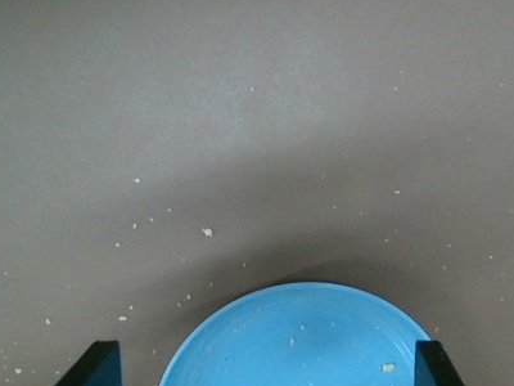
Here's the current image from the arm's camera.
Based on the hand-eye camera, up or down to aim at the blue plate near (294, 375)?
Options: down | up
down

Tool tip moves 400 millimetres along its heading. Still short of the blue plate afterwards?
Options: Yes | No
No

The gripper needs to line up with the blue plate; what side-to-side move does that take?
Right: 6 millimetres.

